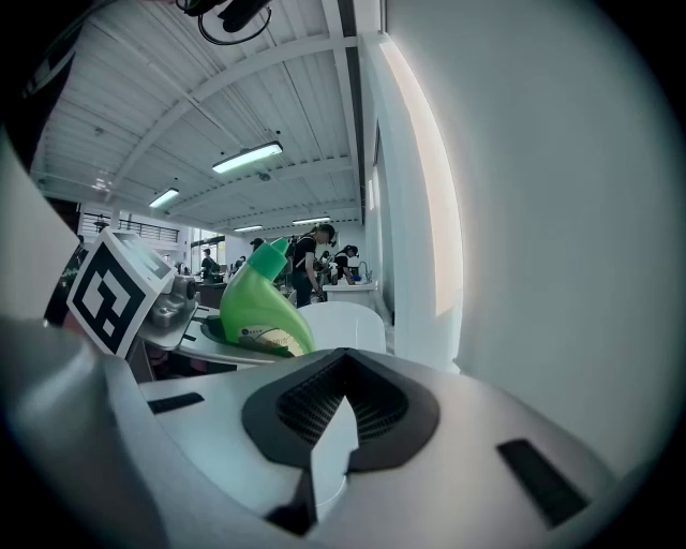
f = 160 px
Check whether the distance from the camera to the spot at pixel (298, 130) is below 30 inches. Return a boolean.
False
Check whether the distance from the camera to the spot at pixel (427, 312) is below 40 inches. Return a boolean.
True
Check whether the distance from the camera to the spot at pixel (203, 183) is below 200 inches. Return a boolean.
True
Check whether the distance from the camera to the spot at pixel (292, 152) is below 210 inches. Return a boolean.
True
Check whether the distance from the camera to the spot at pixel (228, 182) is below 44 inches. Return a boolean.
False
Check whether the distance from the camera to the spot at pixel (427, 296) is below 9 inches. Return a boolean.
False
